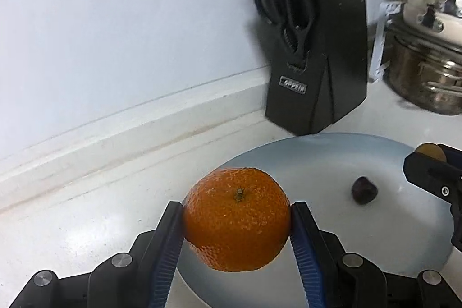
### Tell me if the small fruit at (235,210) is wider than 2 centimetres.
yep

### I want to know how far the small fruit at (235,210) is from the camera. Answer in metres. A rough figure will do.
0.10 metres

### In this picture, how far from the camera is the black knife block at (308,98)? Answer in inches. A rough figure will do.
13 inches

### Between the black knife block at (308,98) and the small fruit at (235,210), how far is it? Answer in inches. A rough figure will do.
11 inches

